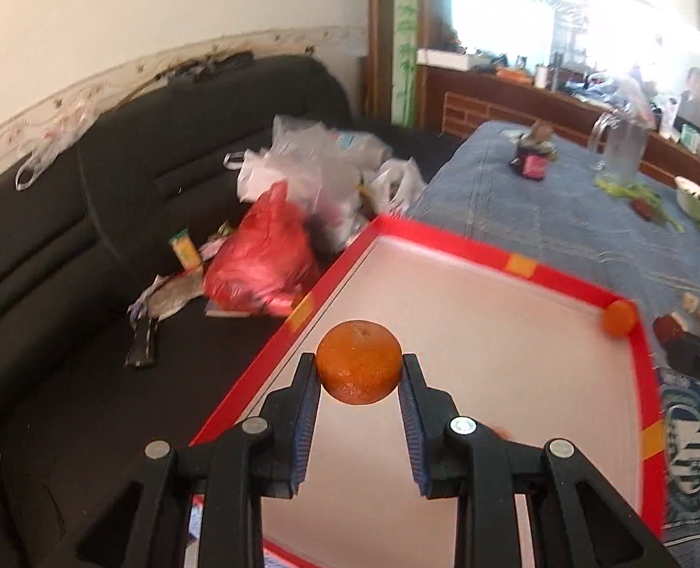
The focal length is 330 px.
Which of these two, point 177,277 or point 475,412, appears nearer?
point 475,412

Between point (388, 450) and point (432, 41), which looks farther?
point (432, 41)

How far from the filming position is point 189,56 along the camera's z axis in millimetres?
837

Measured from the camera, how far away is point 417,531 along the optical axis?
0.126 meters

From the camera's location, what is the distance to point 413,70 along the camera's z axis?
1.215 meters

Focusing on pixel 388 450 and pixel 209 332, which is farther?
pixel 209 332

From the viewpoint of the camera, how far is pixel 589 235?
1.107 ft

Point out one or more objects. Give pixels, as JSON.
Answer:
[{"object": "red tray", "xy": [647, 387]}]

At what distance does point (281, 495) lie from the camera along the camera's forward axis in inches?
2.49

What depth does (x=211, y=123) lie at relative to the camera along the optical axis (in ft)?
2.710

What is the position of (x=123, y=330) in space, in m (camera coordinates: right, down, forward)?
(-0.541, 0.114, 0.654)

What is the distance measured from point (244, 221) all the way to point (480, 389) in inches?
21.71

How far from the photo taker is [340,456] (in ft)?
0.516

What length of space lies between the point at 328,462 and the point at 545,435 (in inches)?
5.13

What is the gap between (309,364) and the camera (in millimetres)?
107

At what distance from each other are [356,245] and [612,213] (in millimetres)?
418

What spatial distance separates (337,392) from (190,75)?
3.497ft

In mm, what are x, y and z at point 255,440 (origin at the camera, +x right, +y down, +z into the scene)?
(-22, 37, 70)
